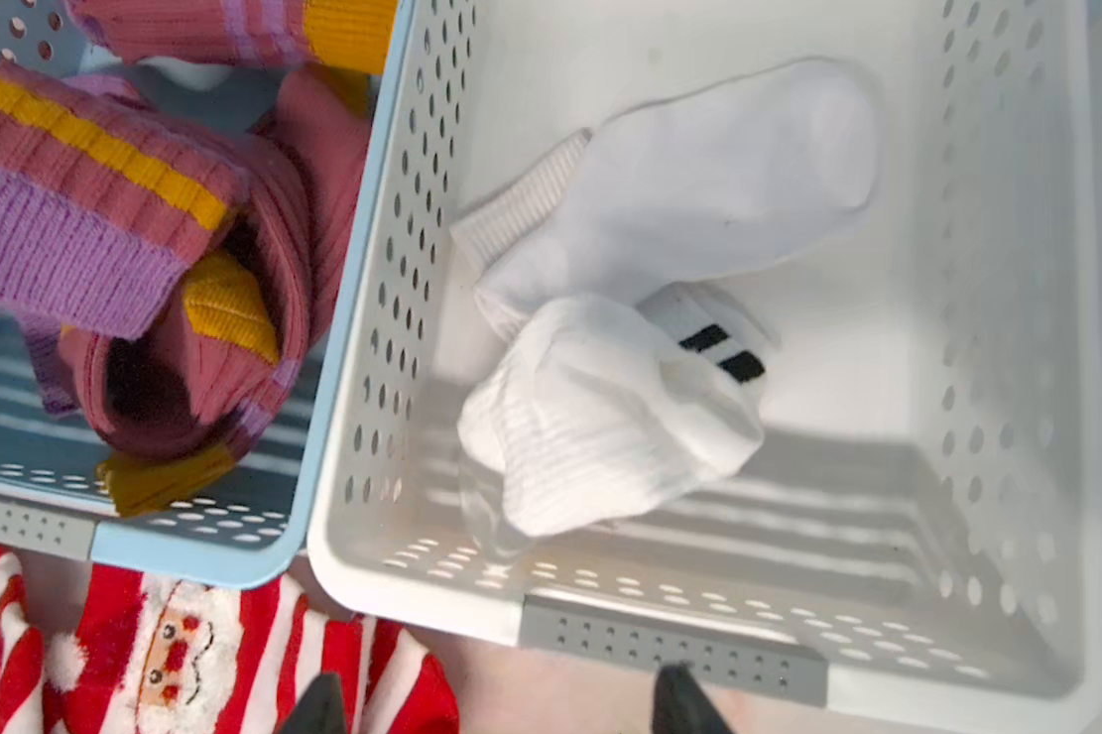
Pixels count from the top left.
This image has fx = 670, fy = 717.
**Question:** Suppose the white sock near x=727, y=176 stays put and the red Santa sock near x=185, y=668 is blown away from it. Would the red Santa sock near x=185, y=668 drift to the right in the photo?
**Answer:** No

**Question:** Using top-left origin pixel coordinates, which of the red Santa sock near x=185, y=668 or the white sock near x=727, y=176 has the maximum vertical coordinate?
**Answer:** The red Santa sock

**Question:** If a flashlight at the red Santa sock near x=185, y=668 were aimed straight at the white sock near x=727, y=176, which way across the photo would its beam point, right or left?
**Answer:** Right

